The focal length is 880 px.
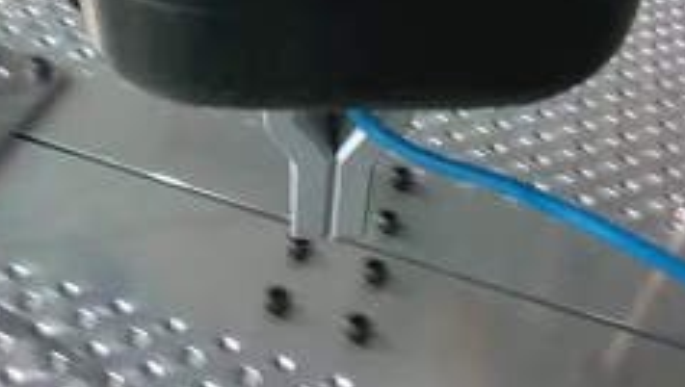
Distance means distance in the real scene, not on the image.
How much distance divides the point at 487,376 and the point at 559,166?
138 mm

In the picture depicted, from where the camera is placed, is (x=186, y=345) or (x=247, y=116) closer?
(x=186, y=345)

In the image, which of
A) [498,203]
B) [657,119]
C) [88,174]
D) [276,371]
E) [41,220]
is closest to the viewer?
[276,371]

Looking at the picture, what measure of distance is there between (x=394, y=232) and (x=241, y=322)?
0.271 ft

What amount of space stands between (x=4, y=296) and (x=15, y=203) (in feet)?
0.157

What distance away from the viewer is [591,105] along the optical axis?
1.520 ft

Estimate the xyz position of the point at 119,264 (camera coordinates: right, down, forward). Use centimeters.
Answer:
(-8.3, 2.6, 32.2)

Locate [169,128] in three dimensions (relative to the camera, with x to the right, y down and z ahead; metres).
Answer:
(-0.077, -0.029, 0.387)

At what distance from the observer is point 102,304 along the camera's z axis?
30.6 cm

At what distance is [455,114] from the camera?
43.7 cm

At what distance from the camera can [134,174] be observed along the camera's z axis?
361 millimetres

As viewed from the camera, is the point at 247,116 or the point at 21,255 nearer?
the point at 21,255

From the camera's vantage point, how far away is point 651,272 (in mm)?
376

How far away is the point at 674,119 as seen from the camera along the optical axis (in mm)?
467

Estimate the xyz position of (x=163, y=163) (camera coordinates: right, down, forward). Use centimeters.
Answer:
(-7.6, -1.3, 36.8)

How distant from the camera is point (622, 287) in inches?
14.41

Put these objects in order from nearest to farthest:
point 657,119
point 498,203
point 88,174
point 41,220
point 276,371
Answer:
1. point 276,371
2. point 41,220
3. point 88,174
4. point 498,203
5. point 657,119

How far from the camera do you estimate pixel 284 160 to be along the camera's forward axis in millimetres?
385

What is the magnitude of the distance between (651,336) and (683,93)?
0.186 meters

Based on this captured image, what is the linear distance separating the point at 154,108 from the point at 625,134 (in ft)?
0.759

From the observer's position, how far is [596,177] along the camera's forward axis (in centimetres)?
41.8

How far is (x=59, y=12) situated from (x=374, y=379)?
258mm
